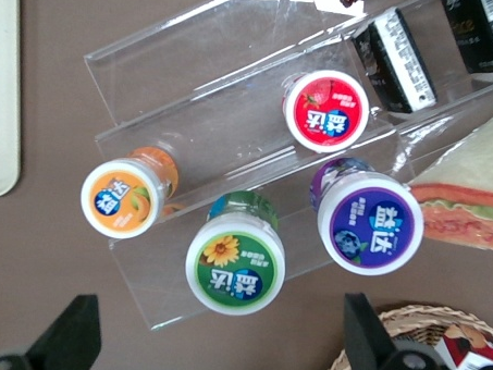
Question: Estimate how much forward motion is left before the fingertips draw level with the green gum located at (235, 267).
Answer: 0.073 m

